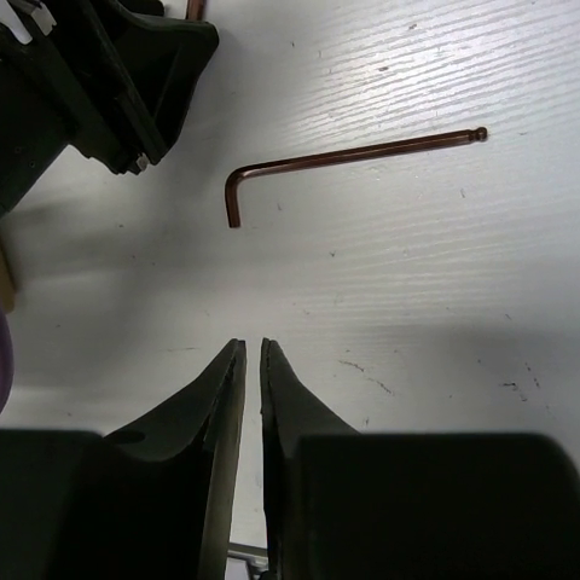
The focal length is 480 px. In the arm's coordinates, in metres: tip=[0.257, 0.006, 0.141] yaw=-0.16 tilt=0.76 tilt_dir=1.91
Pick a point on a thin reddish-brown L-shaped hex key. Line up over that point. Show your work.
Thin reddish-brown L-shaped hex key: at (459, 138)
Where the gripper would land: (360, 277)
Error right in the image ≈ 0.046 m
Error up in the image ≈ 0.073 m
Image right, in the arm's axes = (cos(yaw), sin(yaw)) = (cos(-0.16), sin(-0.16)) = (0.987, -0.159)
Image up, in the arm's axes = (-sin(yaw), cos(yaw)) = (0.159, 0.987)
Move = error right * image right + error up * image up = 0.046 * (0.987, -0.159) + 0.073 * (0.159, 0.987) = (0.057, 0.065) m
Goal = tip + move = (0.257, 0.006) + (0.057, 0.065) = (0.314, 0.071) m
Length of the move = sqrt(0.057^2 + 0.065^2) = 0.086 m
Already lined up (within 0.02 m)? 0.086 >= 0.02, so no
